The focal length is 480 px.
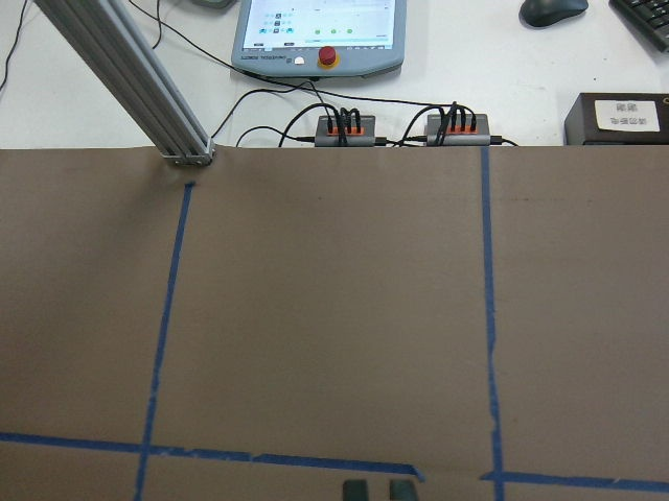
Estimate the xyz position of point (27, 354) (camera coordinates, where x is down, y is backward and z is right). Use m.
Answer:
(0.134, -0.613, -0.392)

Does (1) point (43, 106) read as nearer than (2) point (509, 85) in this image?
No

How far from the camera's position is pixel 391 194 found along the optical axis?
0.635 m

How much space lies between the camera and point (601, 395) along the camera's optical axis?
52.4 cm

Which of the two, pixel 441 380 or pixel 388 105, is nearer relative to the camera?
pixel 441 380

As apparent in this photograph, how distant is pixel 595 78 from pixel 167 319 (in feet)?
2.450

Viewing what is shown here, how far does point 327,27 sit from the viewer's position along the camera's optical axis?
0.838 m

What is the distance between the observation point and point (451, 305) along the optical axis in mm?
576

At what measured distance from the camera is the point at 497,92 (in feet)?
2.586

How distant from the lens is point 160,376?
0.584m

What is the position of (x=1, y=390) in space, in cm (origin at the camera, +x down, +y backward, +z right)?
(17.7, -60.0, -41.7)

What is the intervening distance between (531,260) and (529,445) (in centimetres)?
21.0

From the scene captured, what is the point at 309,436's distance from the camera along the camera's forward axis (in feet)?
1.779

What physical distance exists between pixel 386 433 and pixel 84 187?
53.2cm

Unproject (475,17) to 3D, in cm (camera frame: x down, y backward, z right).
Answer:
(-40.7, -84.6, 24.4)

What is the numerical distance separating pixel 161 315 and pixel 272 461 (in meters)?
0.226

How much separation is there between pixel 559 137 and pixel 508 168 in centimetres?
18.2

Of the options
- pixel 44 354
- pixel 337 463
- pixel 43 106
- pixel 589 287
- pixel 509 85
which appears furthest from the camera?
pixel 43 106

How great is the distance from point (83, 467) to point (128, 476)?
57mm

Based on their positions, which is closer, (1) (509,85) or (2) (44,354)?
(2) (44,354)

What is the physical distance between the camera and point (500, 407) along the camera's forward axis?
532mm

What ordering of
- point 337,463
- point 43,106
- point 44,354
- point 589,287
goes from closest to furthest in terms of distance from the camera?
1. point 337,463
2. point 589,287
3. point 44,354
4. point 43,106

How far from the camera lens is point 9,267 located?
2.162 ft
